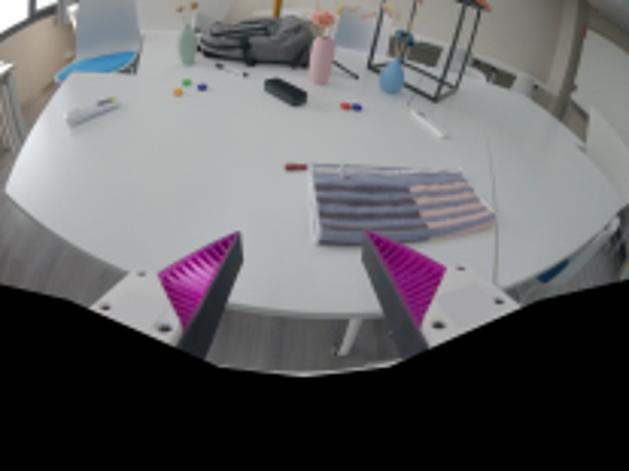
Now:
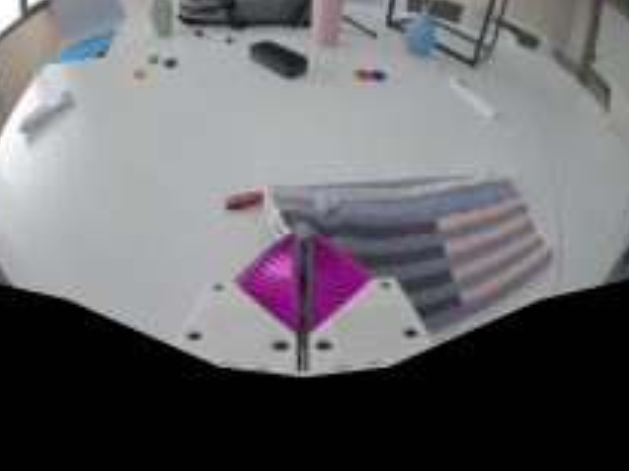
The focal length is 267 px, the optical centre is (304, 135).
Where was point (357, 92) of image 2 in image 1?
[341, 119]
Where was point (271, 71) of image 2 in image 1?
[281, 100]
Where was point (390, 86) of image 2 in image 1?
[366, 115]
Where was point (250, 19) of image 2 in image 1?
[260, 58]
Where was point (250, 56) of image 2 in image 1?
[264, 88]
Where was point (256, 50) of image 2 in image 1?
[269, 84]
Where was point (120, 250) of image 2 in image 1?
[188, 200]
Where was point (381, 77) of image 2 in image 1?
[359, 109]
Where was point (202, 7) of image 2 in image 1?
[221, 44]
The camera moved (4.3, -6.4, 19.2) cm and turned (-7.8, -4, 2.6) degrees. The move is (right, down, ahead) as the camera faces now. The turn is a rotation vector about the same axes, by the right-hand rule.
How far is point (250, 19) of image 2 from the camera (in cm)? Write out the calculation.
Match in image 1: (260, 58)
Lens distortion: too large to triangulate
Depth: about 71.1 cm
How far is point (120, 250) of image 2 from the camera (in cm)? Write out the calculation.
Match in image 1: (188, 200)
Lens distortion: too large to triangulate
Depth: about 20.5 cm
